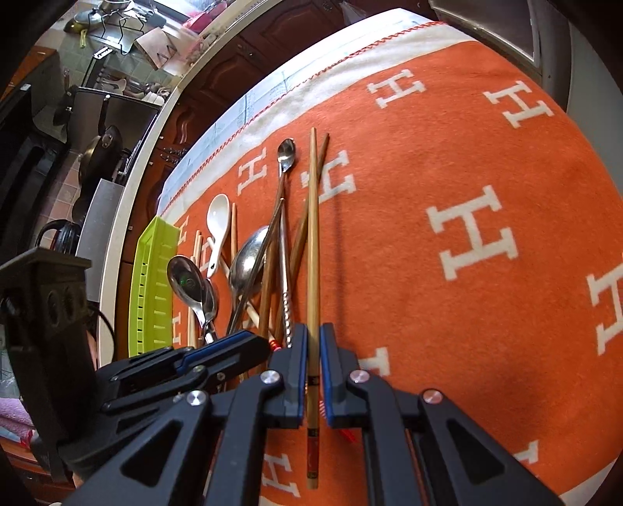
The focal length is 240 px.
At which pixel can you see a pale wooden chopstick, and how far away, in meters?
(312, 253), 0.138 meters

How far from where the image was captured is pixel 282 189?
19.8cm

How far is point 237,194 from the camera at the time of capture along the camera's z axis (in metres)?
0.25

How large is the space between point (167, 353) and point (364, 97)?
269 millimetres

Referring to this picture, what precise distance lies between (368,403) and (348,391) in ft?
0.04

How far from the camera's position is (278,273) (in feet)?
0.58

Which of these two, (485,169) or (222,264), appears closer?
(485,169)

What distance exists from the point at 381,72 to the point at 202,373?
286mm

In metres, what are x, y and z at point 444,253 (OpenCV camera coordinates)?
(0.073, -0.008, 0.117)

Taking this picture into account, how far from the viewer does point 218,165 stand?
0.31 meters

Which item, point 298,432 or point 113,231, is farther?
point 113,231

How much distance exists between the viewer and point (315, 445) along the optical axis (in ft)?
0.30

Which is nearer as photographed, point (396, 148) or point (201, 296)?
point (396, 148)

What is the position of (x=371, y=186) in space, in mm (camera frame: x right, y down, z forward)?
(40, -57, 154)

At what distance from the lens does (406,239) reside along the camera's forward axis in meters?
0.13

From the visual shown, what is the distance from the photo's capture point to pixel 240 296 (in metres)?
0.19

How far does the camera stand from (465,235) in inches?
4.38

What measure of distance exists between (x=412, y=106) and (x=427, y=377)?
191mm
